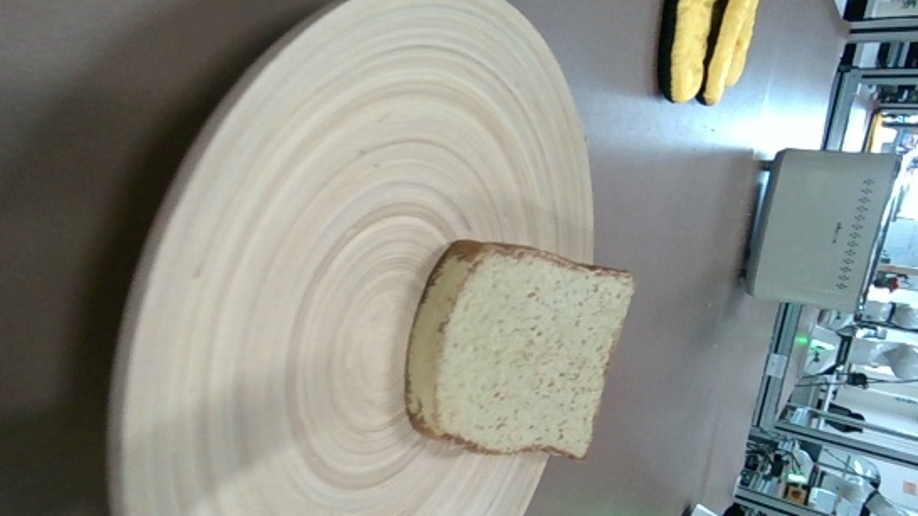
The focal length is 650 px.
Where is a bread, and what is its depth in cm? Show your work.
Pixel: (518, 353)
Endpoints: (484, 451), (538, 248)
Size in pixels = √((538 − 484)² + (451 − 248)²) = 210 px
Physical size ≈ 10.7 cm
Depth = focal length × physical size ÷ size in pixels = 650 × 10.7 ÷ 210 = 33.1 cm
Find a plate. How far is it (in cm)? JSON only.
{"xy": [274, 427], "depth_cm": 24.4}
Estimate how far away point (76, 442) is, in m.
0.20
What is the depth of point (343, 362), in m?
0.27
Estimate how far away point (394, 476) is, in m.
0.32
